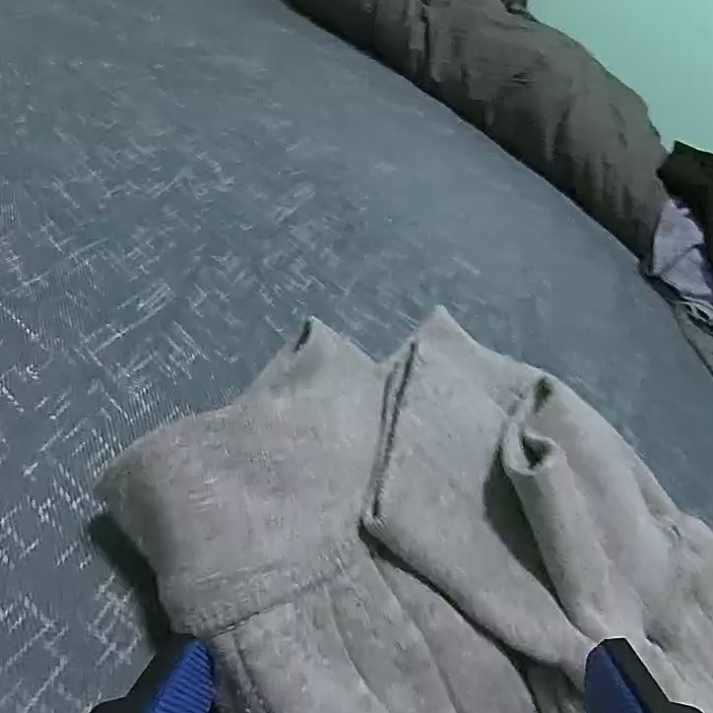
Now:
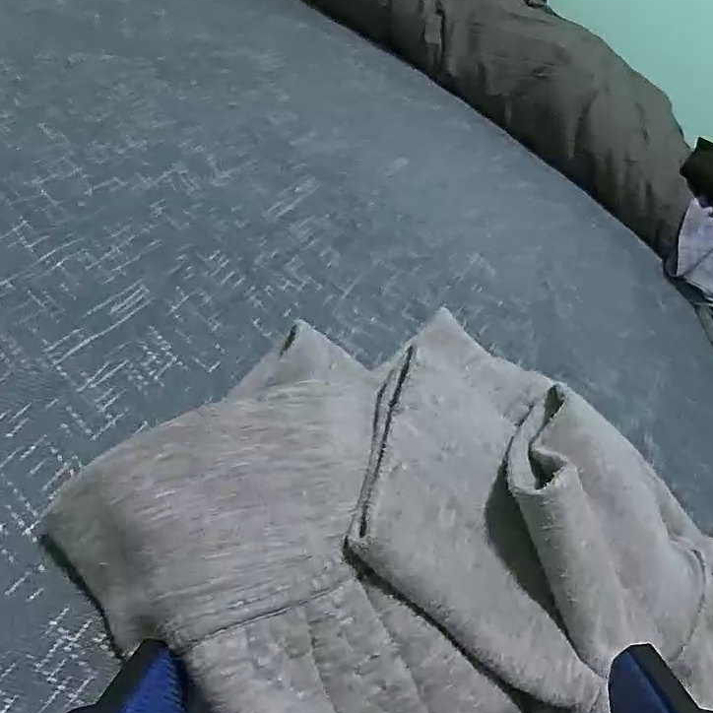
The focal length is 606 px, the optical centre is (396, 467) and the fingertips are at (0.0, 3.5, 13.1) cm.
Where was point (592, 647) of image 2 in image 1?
[580, 610]
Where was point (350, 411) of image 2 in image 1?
[361, 402]
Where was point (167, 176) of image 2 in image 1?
[177, 181]
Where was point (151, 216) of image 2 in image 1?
[165, 218]
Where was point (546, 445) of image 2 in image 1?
[536, 431]
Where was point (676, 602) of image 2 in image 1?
[656, 574]
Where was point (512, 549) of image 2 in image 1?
[508, 526]
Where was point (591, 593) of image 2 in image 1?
[578, 562]
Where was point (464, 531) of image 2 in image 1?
[464, 510]
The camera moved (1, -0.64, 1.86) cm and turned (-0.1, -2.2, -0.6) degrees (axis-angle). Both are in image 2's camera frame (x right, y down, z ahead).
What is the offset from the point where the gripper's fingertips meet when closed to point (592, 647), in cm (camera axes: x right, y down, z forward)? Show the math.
In image 1: (580, 610)
Lens distortion: too large to triangulate
Estimated depth ≈ 14.3 cm
Right of the camera ≈ 5.0 cm
Down from the camera ≈ 4.6 cm
Offset = (right, down, depth) − fingertips = (5.0, 4.6, 14.3) − (0.0, 3.5, 13.1) = (5.0, 1.1, 1.2) cm
Between the fingers? no
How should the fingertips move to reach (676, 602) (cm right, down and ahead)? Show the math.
In image 1: (656, 574)
Lens distortion: too large to triangulate
Estimated depth ≈ 17.3 cm
Right of the camera ≈ 8.8 cm
Down from the camera ≈ 4.2 cm
Offset = (right, down, depth) − fingertips = (8.8, 4.2, 17.3) − (0.0, 3.5, 13.1) = (8.8, 0.7, 4.2) cm
Between the fingers? no
